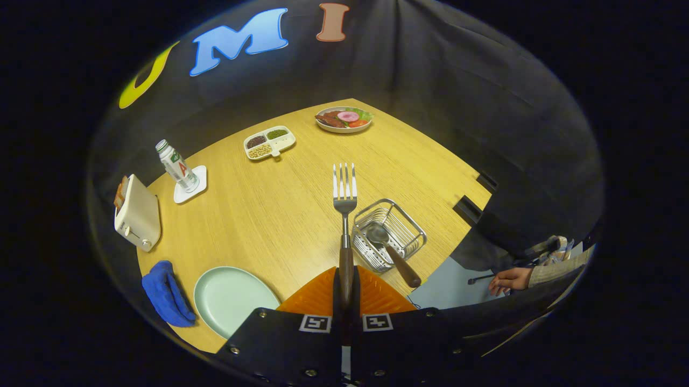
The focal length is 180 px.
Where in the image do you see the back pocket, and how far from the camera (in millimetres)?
not in view
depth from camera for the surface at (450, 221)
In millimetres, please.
336 mm
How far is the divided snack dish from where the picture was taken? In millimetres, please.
488 mm
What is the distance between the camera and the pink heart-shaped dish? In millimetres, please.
not found
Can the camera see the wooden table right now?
yes
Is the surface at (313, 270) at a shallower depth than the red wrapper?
no red wrapper visible
